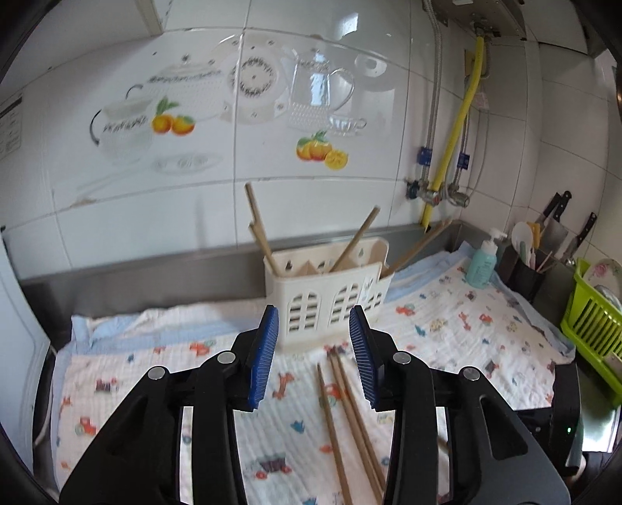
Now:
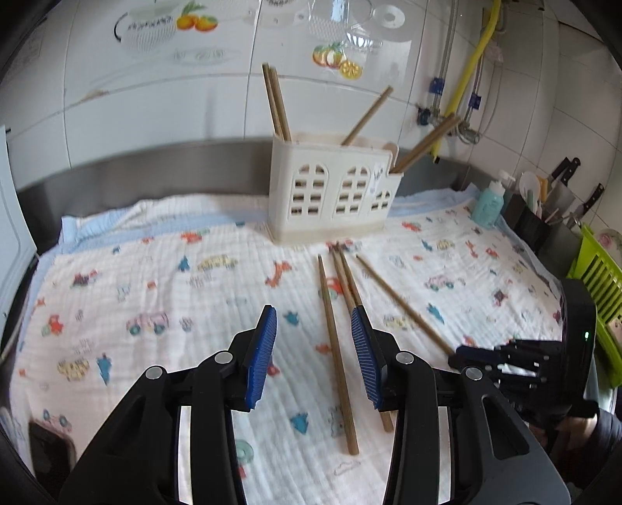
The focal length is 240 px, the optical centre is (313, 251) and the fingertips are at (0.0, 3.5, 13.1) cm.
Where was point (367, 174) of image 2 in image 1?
[358, 288]
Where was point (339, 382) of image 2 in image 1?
[340, 474]
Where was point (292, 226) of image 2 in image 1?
[291, 340]
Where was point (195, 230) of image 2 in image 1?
[202, 341]
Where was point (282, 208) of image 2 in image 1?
[280, 328]
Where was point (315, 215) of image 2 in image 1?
[312, 328]
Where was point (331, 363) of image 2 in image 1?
[332, 460]
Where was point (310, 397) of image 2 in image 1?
[318, 487]
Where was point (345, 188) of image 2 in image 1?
[337, 304]
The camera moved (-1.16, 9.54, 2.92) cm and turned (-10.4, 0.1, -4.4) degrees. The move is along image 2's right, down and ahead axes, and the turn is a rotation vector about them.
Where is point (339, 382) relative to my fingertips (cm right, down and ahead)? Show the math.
Same point in image 1: (340, 474)
Lens distortion: too large to triangulate
Depth ≈ 18.6 cm
Right of the camera ≈ 2.3 cm
Down from the camera ≈ 11.5 cm
Offset = (right, down, depth) - fingertips = (2.3, 11.5, 18.6) - (0.0, 3.5, 13.1) = (2.3, 8.0, 5.5) cm
Between the fingers? no
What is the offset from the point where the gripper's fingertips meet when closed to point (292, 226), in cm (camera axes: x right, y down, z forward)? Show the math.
Same point in image 1: (291, 340)
Lens distortion: too large to triangulate
Depth ≈ 31.2 cm
Right of the camera = (x - centre x) × depth / focal length = (292 - 313) × 31.2 / 240 = -2.7 cm
Down from the camera = (y - centre y) × depth / focal length = (226 - 251) × 31.2 / 240 = -3.2 cm
Offset = (right, down, depth) - fingertips = (-2.7, -3.2, 31.2) - (0.0, 3.5, 13.1) = (-2.7, -6.7, 18.1) cm
Between the fingers? no
